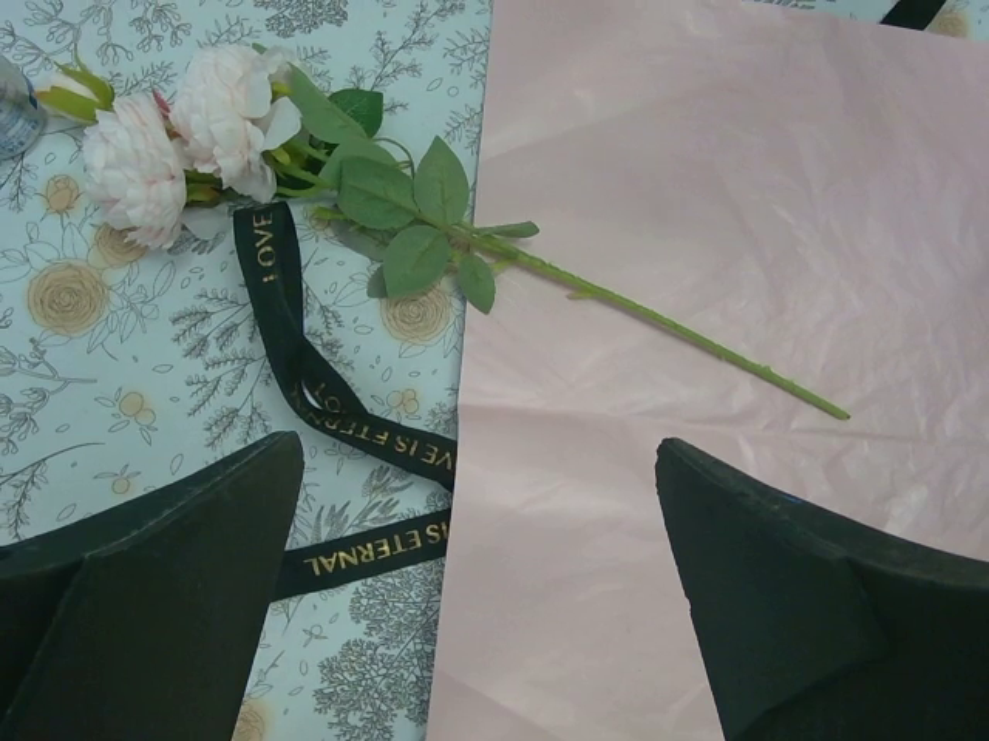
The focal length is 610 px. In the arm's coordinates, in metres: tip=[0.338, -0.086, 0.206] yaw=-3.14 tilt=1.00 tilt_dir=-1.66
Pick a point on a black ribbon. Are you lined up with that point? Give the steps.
Black ribbon: pixel (317, 392)
Going straight down, the gripper lands at: (435, 447)
Offset right in the picture ≈ -0.061 m
Offset up in the picture ≈ 0.028 m
Picture right, in the arm's axes = (cos(yaw), sin(yaw)) = (cos(-3.14), sin(-3.14)) = (-1.000, -0.002)
Picture up, in the arm's axes = (-sin(yaw), cos(yaw)) = (0.002, -1.000)
Move = offset right · picture right + offset up · picture up = -0.061 · (-1.000, -0.002) + 0.028 · (0.002, -1.000) = (0.061, -0.028) m
New position = tip + move = (0.338, -0.086) + (0.061, -0.028) = (0.399, -0.114) m
Length of the move = √(0.061² + (-0.028)²) = 0.067 m
Lined up (within 0.02 m)? 0.067 ≥ 0.02, so no
